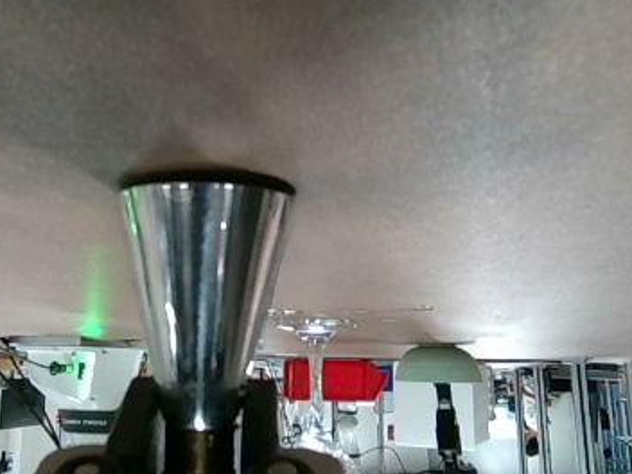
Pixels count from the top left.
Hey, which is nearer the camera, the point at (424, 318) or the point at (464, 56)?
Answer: the point at (464, 56)
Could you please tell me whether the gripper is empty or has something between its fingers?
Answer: Something is between its fingers
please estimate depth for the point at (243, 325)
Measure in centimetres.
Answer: 14.2 cm
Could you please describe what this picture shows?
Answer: An upside-down view of a tabletop where dark gripper fingers are around a shiny silver cone-shaped piece, with a clear stemmed glass, a red object and a pale green rounded object in the background.
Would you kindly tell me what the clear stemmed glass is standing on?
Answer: The tabletop
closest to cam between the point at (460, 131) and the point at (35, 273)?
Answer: the point at (460, 131)
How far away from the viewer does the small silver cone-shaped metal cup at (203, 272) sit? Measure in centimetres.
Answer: 13.6 cm
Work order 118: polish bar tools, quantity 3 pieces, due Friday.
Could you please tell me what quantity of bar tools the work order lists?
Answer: 3 pieces
